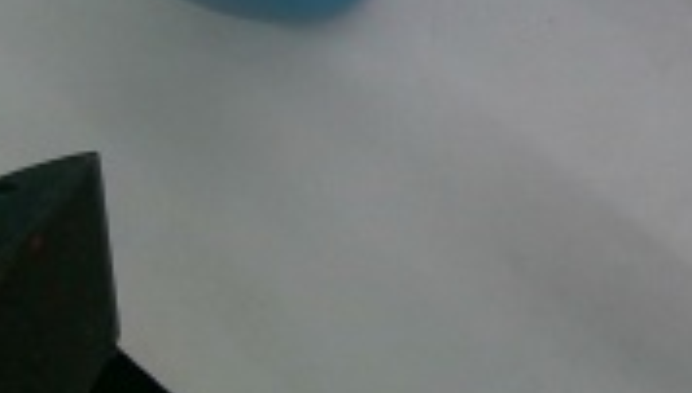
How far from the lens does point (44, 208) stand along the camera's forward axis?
0.269 ft

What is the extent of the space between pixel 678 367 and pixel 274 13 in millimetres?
113

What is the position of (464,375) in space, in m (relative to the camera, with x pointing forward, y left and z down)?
(0.189, -0.027, 0.039)

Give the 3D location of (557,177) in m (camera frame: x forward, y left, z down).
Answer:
(0.182, -0.047, -0.004)

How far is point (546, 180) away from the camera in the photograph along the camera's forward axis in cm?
18.3

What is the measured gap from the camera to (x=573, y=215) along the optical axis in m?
0.182

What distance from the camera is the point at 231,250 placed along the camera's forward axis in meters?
0.201

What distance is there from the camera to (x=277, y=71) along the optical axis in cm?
19.6

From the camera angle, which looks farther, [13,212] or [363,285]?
[363,285]

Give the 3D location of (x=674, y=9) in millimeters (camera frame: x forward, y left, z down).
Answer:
(174, -71, -40)

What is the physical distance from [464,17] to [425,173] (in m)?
0.036

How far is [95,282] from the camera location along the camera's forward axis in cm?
9.3

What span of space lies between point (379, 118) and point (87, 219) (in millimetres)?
108

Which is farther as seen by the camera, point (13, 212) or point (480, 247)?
point (480, 247)

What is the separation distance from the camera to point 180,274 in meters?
0.204

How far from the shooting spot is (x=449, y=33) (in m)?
0.187

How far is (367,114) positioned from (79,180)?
0.361ft

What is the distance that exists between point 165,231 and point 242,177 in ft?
0.076

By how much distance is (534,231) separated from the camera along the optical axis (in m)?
0.184
